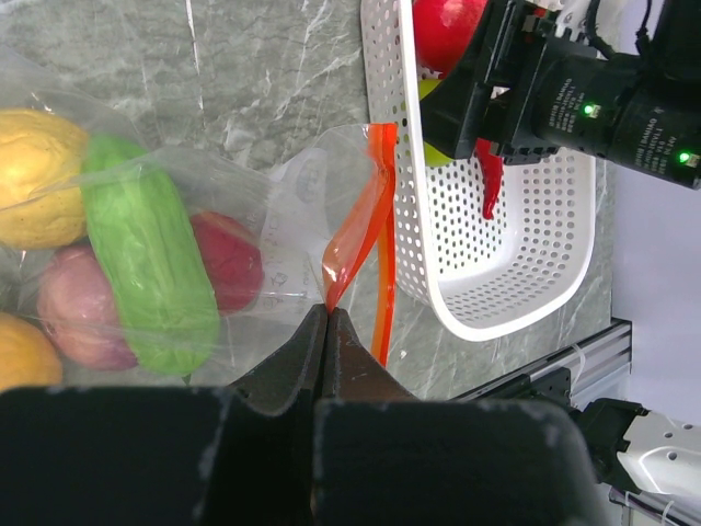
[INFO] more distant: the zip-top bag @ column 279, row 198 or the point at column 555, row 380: point at column 555, row 380
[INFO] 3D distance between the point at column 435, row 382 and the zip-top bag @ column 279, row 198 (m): 0.270
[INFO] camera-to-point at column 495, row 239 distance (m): 0.489
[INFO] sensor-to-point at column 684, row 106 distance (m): 0.221
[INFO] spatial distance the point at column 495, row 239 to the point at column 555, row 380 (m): 0.239
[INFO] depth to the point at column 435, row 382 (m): 0.471
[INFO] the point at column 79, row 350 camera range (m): 0.227
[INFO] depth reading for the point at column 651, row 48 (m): 0.223
